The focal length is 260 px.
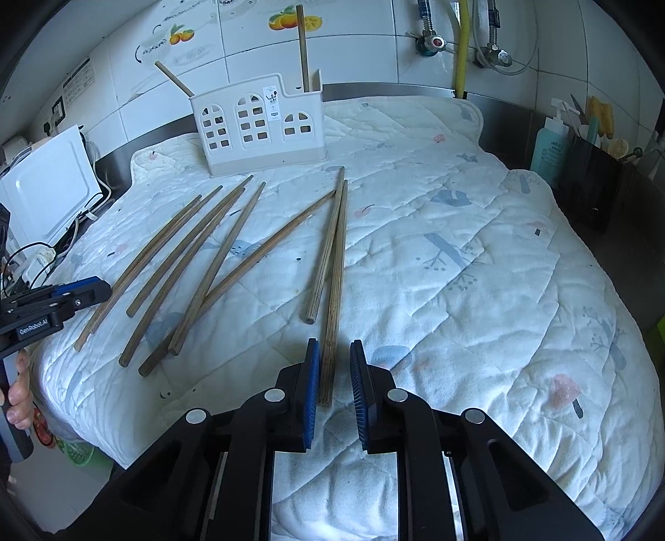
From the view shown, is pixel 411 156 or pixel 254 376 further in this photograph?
pixel 411 156

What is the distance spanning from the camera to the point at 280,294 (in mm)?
163

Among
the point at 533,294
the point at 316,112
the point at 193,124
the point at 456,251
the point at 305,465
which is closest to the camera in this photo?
the point at 305,465

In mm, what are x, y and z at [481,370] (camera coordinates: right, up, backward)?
(77, -45, -110)

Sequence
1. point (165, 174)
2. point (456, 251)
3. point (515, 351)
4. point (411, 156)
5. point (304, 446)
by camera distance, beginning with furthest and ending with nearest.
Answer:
point (165, 174) > point (411, 156) > point (456, 251) > point (515, 351) > point (304, 446)

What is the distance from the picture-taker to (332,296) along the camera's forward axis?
154 millimetres

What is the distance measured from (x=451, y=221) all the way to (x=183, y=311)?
0.228 metres

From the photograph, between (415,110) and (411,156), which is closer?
(411,156)

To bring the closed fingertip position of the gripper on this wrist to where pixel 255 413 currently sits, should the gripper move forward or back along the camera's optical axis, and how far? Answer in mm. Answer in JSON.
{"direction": "back", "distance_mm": 64}

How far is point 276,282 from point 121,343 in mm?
133

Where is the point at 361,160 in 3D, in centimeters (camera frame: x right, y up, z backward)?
(4.2, 17.3, -33.1)

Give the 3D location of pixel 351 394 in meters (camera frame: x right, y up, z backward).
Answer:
(0.009, -0.052, -0.113)

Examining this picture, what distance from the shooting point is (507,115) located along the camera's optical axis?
1.135 ft

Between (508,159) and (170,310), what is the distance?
0.593 metres

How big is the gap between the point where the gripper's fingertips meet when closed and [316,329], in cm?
1.9

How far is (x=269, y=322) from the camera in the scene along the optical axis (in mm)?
149

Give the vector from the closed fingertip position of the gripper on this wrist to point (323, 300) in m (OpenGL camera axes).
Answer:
(-0.006, 0.026, -0.027)

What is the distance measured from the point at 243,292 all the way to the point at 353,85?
43.8 centimetres

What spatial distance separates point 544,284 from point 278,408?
0.194 metres

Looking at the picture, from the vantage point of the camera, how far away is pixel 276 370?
0.125m

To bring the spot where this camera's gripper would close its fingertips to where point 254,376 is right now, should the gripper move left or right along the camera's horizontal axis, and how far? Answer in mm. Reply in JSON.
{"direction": "left", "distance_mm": 41}

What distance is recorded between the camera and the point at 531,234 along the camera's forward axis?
0.608 feet

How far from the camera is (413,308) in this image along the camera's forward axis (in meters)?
0.145

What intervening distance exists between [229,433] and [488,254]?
19.8 centimetres

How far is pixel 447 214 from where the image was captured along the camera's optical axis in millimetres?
212

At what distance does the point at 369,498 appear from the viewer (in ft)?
0.252

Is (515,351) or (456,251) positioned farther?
(456,251)
